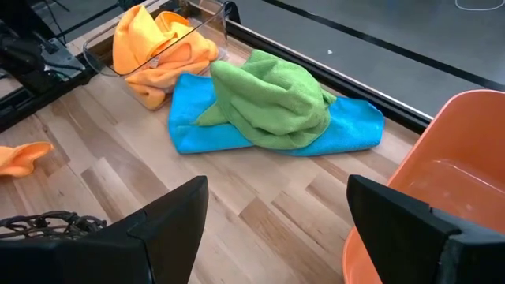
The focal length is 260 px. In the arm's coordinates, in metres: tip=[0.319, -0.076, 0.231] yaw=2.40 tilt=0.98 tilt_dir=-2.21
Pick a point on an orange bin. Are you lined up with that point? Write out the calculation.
Orange bin: pixel (450, 173)
Going straight down, the gripper lands at: (295, 273)
Offset right in the picture ≈ 0.219 m
Offset up in the picture ≈ 0.118 m
Picture right, in the arm's axes = (cos(yaw), sin(yaw)) = (cos(2.40), sin(2.40)) = (-0.737, 0.675)
Picture up, in the arm's axes = (-sin(yaw), cos(yaw)) = (-0.675, -0.737)
Move = offset right × picture right + offset up × picture up = 0.219 × (-0.737, 0.675) + 0.118 × (-0.675, -0.737) = (-0.241, 0.061) m
Target = tip + move = (0.319, -0.076) + (-0.241, 0.061) = (0.078, -0.015) m
Distance to move = √((-0.241)² + 0.061²) = 0.249 m
Lined up (within 0.02 m)? 0.249 ≥ 0.02, so no
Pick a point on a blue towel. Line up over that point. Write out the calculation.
Blue towel: pixel (353, 133)
Going straight down, the gripper lands at: (295, 273)
Offset right in the picture ≈ 0.102 m
Offset up in the picture ≈ 0.190 m
Picture right, in the arm's axes = (cos(yaw), sin(yaw)) = (cos(2.40), sin(2.40)) = (-0.737, 0.675)
Picture up, in the arm's axes = (-sin(yaw), cos(yaw)) = (-0.675, -0.737)
Move = offset right × picture right + offset up × picture up = 0.102 × (-0.737, 0.675) + 0.190 × (-0.675, -0.737) = (-0.203, -0.071) m
Target = tip + move = (0.319, -0.076) + (-0.203, -0.071) = (0.116, -0.147) m
Distance to move = √((-0.203)² + (-0.071)²) = 0.215 m
Lined up to begin with (within 0.02 m)? 0.215 ≥ 0.02, so no
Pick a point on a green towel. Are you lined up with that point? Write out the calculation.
Green towel: pixel (274, 102)
Going straight down, the gripper lands at: (295, 273)
Offset right in the picture ≈ -0.012 m
Offset up in the picture ≈ 0.209 m
Picture right, in the arm's axes = (cos(yaw), sin(yaw)) = (cos(2.40), sin(2.40)) = (-0.737, 0.675)
Picture up, in the arm's axes = (-sin(yaw), cos(yaw)) = (-0.675, -0.737)
Move = offset right × picture right + offset up × picture up = -0.012 × (-0.737, 0.675) + 0.209 × (-0.675, -0.737) = (-0.132, -0.162) m
Target = tip + move = (0.319, -0.076) + (-0.132, -0.162) = (0.187, -0.238) m
Distance to move = √((-0.132)² + (-0.162)²) = 0.209 m
Lined up (within 0.02 m)? 0.209 ≥ 0.02, so no
